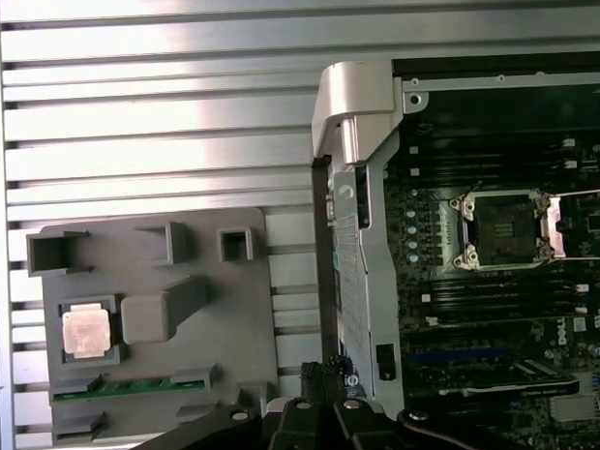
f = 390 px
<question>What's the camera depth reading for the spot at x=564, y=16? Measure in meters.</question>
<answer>roughly 0.396 m</answer>
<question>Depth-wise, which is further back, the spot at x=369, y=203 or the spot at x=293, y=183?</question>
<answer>the spot at x=293, y=183</answer>
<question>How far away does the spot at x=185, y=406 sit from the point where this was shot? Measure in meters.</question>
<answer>roughly 0.362 m</answer>
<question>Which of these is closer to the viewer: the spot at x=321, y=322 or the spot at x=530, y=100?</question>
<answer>the spot at x=530, y=100</answer>
